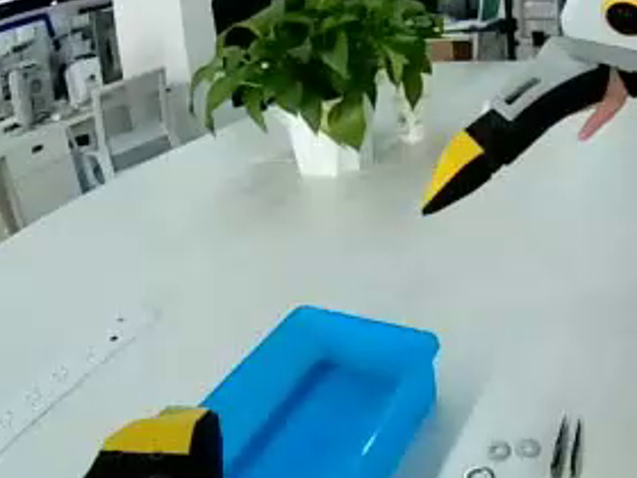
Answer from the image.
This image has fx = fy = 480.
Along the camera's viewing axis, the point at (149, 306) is 53.0 centimetres out.
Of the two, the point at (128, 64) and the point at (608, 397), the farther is the point at (128, 64).
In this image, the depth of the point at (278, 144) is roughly 103.1 centimetres.
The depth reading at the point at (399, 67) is 63.9 centimetres.
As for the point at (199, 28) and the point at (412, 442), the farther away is the point at (199, 28).
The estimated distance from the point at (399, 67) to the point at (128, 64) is 344.7 centimetres.
